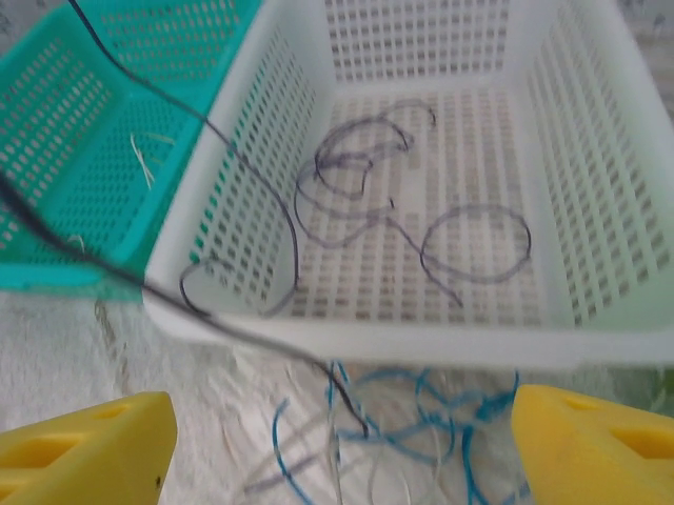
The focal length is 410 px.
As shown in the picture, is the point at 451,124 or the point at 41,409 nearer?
the point at 41,409

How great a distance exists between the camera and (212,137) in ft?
0.879

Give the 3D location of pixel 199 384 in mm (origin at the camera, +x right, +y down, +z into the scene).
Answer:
(-98, 93, 288)

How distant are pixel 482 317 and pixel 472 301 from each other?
13 mm

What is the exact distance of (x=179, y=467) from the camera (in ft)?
0.852

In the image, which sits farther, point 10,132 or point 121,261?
point 10,132

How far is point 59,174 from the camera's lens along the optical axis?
43.4cm

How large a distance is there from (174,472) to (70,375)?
0.405 feet

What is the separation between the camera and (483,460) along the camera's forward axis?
0.758 feet

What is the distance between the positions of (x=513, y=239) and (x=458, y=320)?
3.03 inches

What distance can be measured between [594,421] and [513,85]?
0.383 m

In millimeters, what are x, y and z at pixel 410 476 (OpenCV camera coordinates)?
(41, 128, 234)

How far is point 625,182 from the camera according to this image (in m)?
0.217

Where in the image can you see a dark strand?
(280, 199)

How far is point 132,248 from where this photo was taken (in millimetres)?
227

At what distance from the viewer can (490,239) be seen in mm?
302

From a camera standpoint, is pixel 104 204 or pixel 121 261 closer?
pixel 121 261

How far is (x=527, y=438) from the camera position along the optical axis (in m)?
0.089
